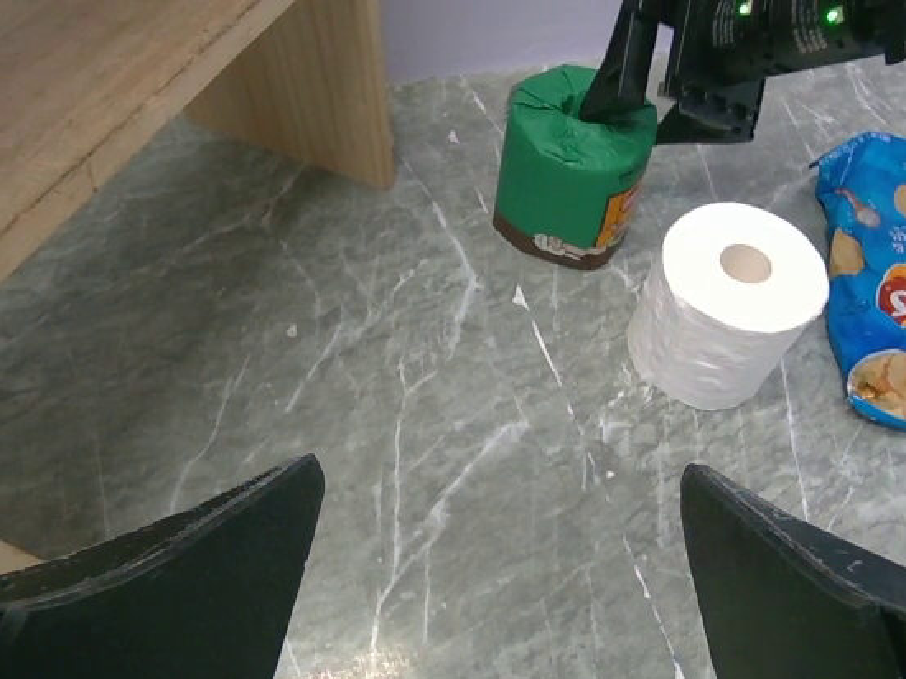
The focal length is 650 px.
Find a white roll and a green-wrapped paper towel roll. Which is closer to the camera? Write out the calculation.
White roll: at (735, 287), depth: about 41.2 cm
Green-wrapped paper towel roll: at (570, 173), depth: about 45.4 cm
Depths: 41.2 < 45.4
Answer: white roll
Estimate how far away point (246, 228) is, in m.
0.529
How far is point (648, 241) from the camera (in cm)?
56.4
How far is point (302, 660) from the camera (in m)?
0.375
